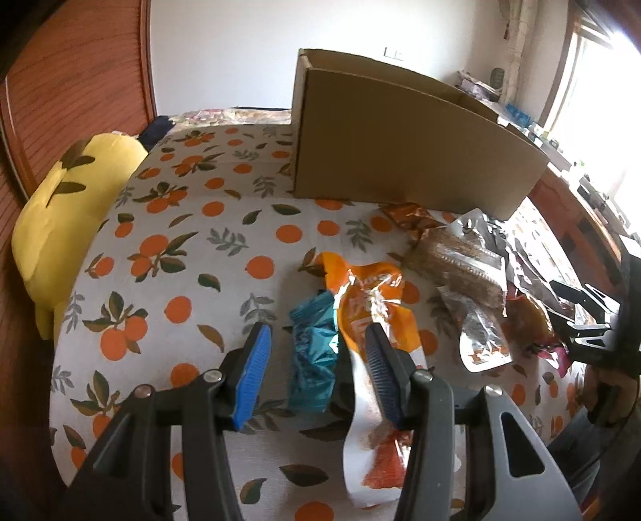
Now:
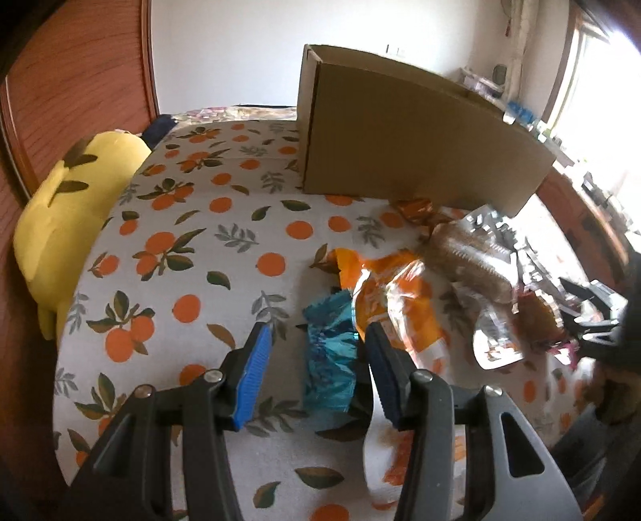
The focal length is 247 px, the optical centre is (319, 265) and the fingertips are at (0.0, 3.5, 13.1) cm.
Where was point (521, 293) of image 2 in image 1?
[511, 296]
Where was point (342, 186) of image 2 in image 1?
[333, 191]
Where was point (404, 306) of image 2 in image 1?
[387, 311]
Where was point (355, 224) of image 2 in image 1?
[344, 228]
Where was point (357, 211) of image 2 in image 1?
[346, 215]
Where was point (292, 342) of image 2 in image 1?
[279, 343]
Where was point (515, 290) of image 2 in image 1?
[504, 294]
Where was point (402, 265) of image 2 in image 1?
[386, 273]
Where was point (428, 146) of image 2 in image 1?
[418, 152]
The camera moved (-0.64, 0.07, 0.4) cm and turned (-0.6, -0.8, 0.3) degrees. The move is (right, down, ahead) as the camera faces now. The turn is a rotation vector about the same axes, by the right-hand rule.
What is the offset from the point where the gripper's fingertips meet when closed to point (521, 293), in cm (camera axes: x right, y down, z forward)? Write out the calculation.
Same point in image 1: (511, 296)
Lens distortion: too large to triangulate
Depth ≈ 16.2 cm
Right of the camera ≈ 17.9 cm
Down from the camera ≈ 2.4 cm
Offset = (right, down, depth) − fingertips = (17.9, 2.4, 16.2) − (0.0, 3.5, 13.1) = (17.9, -1.1, 3.1) cm
Between the fingers? no
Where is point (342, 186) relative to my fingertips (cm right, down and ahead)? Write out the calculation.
Same point in image 1: (333, 191)
Lens distortion: small
Corrected for the turn = (333, 191) rotated by (0.6, 0.8, -0.3) degrees = (336, 188)
Parallax in x = 336 − 342 = -6 px, too small to triangulate
Depth ≈ 21.6 cm
Right of the camera ≈ 2.1 cm
Down from the camera ≈ -7.2 cm
Offset = (right, down, depth) − fingertips = (2.1, -7.2, 21.6) − (0.0, 3.5, 13.1) = (2.1, -10.7, 8.5) cm
Between the fingers? no
